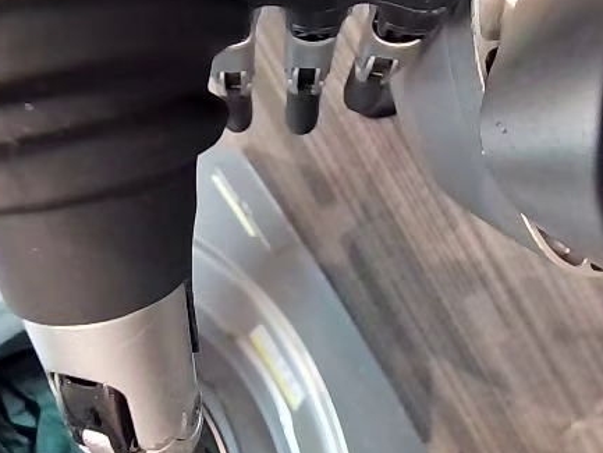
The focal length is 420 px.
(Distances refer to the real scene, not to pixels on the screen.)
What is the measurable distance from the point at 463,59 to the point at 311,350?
1.303 ft

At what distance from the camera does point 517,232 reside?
0.519ft

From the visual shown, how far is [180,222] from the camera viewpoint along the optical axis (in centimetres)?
6.3

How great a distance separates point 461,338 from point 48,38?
630 mm

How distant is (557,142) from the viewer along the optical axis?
0.09 meters

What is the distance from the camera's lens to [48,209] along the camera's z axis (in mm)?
49

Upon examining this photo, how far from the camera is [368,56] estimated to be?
142mm

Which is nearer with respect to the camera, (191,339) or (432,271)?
(191,339)

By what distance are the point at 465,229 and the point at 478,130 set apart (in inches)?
18.35

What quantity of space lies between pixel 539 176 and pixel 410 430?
22.78 inches

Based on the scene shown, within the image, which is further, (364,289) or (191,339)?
(364,289)

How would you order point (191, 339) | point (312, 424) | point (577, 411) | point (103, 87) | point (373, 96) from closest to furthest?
1. point (103, 87)
2. point (191, 339)
3. point (373, 96)
4. point (312, 424)
5. point (577, 411)

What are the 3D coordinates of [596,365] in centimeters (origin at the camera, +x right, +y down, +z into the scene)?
(34.8, 16.7, 56.4)

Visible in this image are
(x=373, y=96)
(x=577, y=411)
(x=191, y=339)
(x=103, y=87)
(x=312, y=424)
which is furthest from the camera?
(x=577, y=411)

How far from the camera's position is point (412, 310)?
0.61m

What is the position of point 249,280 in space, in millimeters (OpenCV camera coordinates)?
(-56, 58, 449)

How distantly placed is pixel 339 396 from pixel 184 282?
0.45 m

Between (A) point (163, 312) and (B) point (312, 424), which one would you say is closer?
(A) point (163, 312)

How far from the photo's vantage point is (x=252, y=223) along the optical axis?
0.53 meters

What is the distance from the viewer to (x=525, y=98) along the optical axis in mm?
98

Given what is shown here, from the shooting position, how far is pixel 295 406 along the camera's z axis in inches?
16.23

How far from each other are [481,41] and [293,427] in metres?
0.37

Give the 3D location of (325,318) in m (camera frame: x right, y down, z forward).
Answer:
(0.028, 0.116, 0.546)
